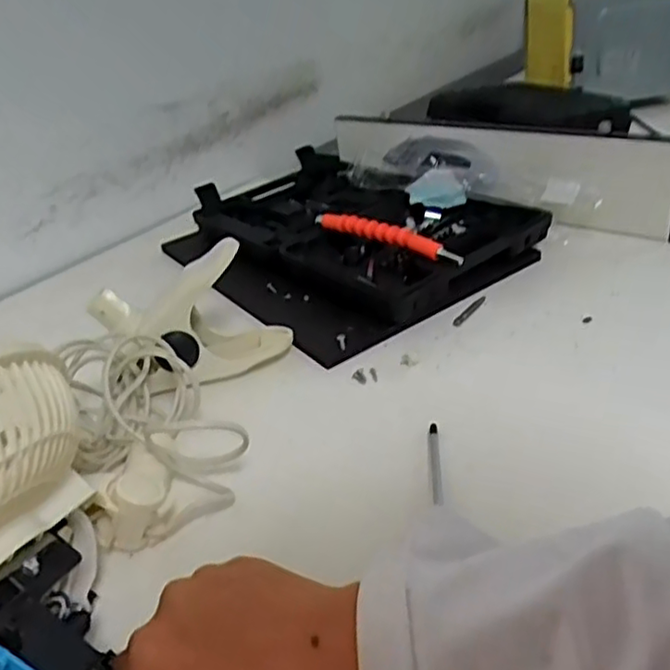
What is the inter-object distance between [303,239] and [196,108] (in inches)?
12.13

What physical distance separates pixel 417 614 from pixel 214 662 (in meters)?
0.081

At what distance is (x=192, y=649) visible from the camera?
0.258m

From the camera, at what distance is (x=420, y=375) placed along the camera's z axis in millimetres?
496

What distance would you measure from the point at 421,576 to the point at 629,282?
39.0 cm

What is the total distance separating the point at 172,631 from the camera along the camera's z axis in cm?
26.5

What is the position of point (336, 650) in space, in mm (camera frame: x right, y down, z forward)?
(1, 120, 250)

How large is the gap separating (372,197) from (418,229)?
0.087m

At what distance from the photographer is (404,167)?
28.42 inches

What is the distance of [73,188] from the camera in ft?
2.463

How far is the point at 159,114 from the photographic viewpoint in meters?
0.831

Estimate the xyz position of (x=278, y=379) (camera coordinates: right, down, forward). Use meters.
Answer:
(-0.045, 0.035, 0.516)

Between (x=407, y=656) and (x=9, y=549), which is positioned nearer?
(x=407, y=656)

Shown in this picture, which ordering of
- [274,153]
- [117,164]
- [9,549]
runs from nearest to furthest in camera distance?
1. [9,549]
2. [117,164]
3. [274,153]

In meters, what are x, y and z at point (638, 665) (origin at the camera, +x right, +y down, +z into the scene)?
(0.112, 0.123, 0.244)

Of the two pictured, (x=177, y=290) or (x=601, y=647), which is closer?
(x=601, y=647)

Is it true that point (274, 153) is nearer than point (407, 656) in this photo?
No

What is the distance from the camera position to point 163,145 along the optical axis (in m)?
0.853

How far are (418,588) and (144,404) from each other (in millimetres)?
288

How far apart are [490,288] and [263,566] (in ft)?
1.171

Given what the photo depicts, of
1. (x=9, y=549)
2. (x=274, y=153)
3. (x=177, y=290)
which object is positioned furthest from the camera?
(x=274, y=153)

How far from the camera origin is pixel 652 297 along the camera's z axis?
0.563 meters

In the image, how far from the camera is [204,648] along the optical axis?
0.258 m
